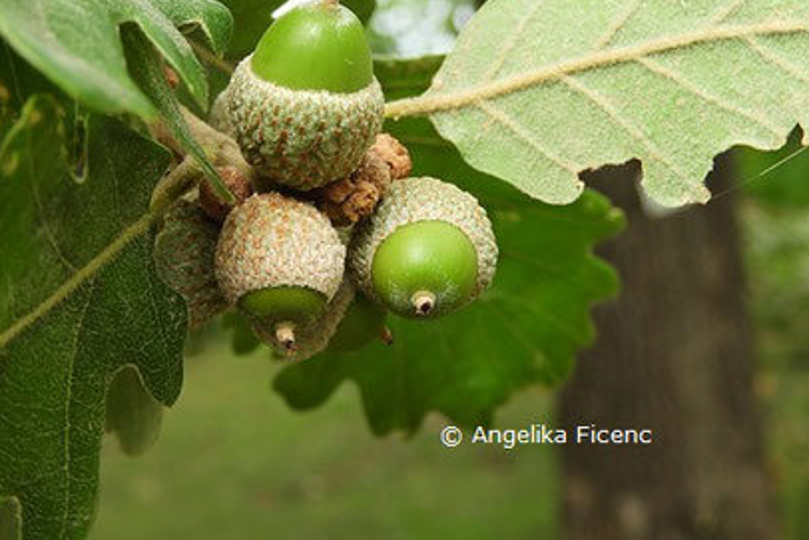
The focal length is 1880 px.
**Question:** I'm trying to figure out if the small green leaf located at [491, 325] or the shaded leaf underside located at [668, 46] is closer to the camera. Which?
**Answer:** The shaded leaf underside, by the look of it.

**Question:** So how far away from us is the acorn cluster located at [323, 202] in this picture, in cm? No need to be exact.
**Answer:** That's 23 centimetres.

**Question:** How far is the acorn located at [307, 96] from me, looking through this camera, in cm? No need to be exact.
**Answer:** It's roughly 22 centimetres from the lens.

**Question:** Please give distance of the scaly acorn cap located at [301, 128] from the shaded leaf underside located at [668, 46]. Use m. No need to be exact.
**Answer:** Straight line: 0.05 metres.

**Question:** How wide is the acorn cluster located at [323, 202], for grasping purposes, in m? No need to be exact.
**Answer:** It's about 0.04 metres across.

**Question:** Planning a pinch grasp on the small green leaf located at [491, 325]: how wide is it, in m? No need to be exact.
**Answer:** Roughly 0.05 metres.

